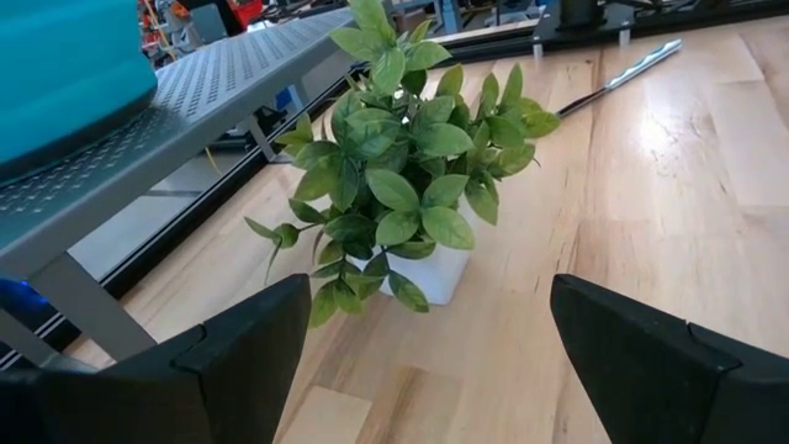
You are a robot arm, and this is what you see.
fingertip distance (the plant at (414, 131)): 93 millimetres.
